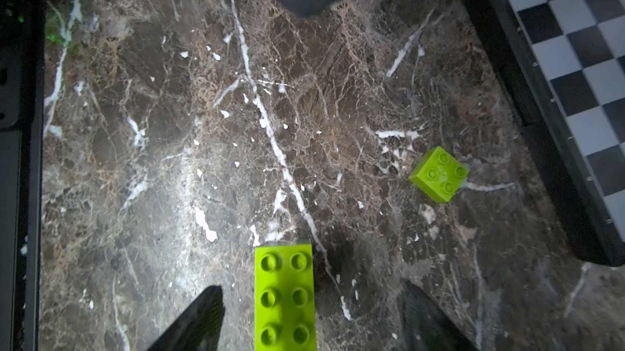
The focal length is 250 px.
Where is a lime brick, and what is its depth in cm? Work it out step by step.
Pixel: (284, 293)
Edge pixels: (255, 305), (314, 304)
Size in pixels = √((314 - 255)² + (305 - 304)²) = 59 px
True size ≈ 3.0 cm
Distance from the camera = focal length · true size / size in pixels = 250 · 3.0 / 59 = 12.7 cm
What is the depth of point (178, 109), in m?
0.23
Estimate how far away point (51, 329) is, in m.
0.20
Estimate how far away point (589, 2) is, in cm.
21.7
